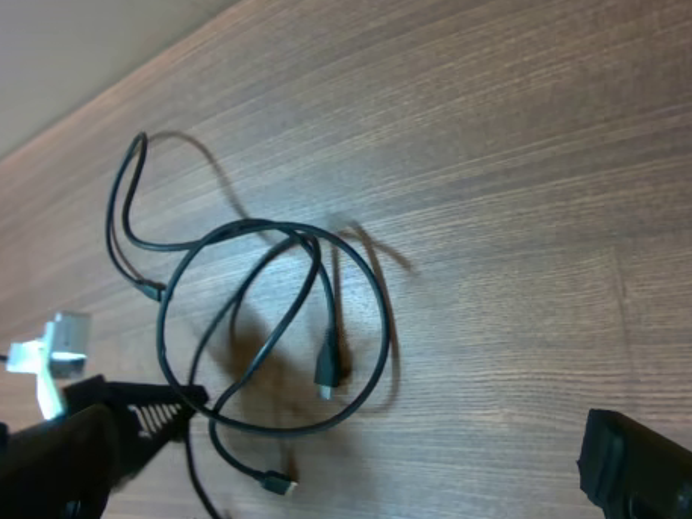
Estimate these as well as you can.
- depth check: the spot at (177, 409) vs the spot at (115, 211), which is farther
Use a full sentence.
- Out of the spot at (177, 409) and the spot at (115, 211), the one further from the camera is the spot at (115, 211).
